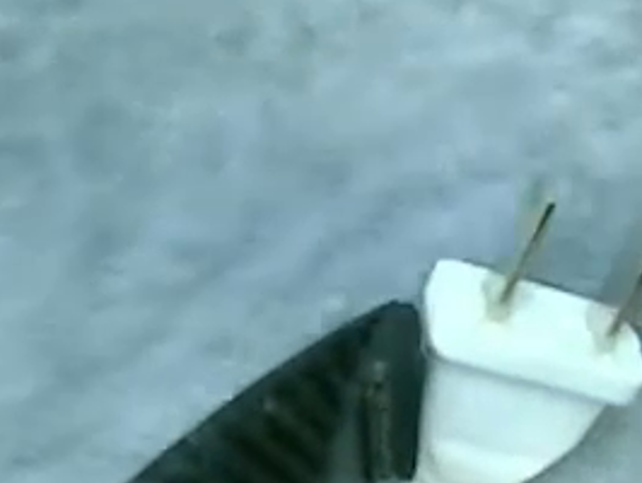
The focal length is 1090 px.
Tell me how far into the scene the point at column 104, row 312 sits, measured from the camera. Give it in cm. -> The depth is 13 cm.
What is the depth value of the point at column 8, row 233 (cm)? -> Around 13 cm.
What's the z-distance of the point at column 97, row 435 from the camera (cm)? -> 14 cm, roughly.
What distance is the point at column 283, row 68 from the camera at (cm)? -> Around 12 cm.
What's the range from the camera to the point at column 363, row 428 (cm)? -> Roughly 11 cm.
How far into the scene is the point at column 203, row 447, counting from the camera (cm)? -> Close to 10 cm.
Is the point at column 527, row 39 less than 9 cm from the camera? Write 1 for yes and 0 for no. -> 0
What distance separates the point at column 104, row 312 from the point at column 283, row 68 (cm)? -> They're about 4 cm apart.
